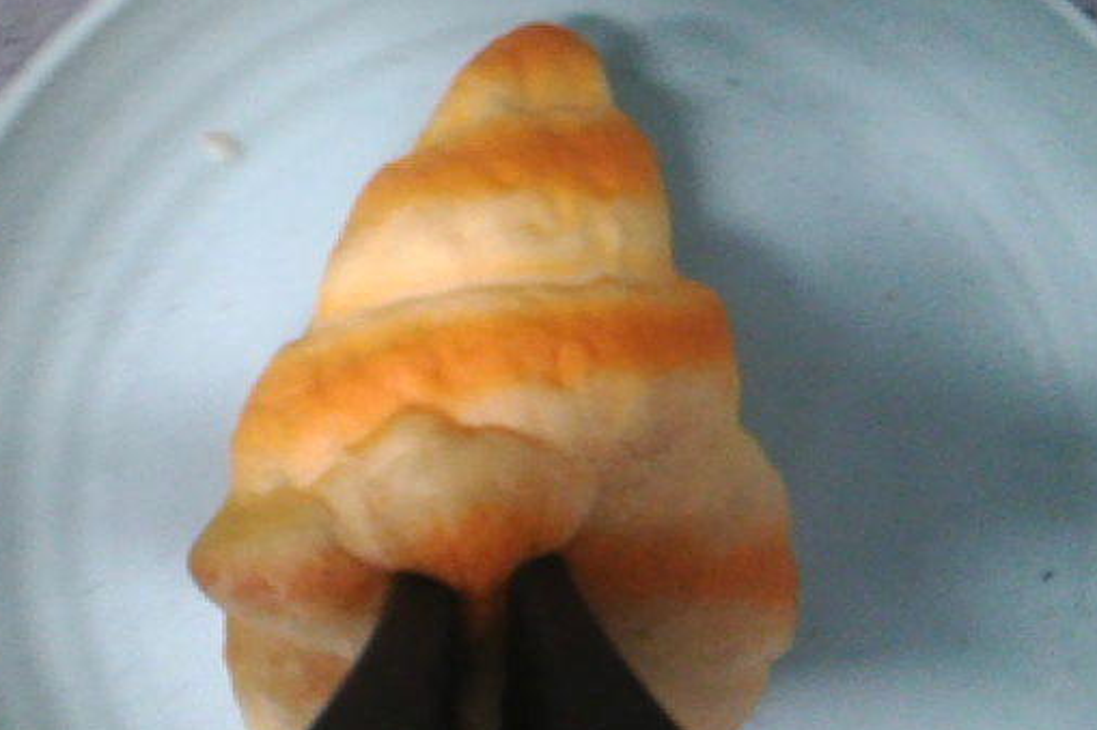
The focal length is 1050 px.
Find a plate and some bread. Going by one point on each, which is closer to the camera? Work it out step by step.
Plate: pixel (923, 164), depth ≈ 16.3 cm
Bread: pixel (507, 388), depth ≈ 11.7 cm
Compare the depths: 11.7 < 16.3
Closer: bread
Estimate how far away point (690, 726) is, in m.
0.12
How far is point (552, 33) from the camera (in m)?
0.14
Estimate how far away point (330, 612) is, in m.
0.11
